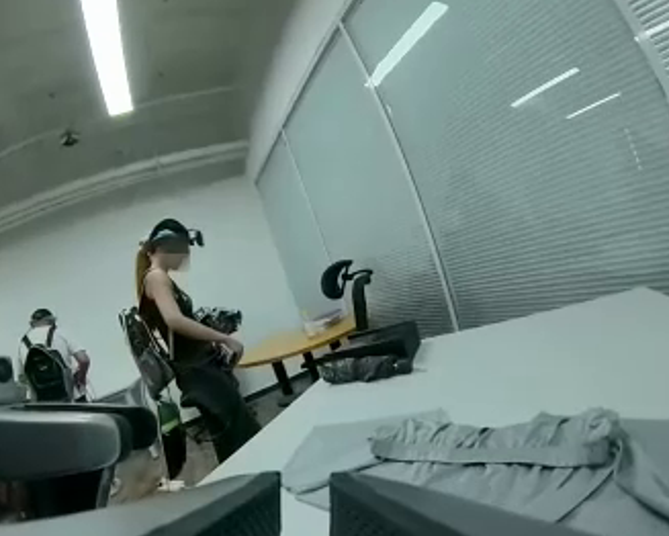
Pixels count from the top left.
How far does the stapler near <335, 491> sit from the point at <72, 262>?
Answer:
I can't see the stapler here.
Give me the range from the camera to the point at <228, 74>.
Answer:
I'd estimate 3.01 m.
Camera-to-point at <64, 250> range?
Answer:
2.50 m or so.
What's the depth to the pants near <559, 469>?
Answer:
0.26 m from the camera.
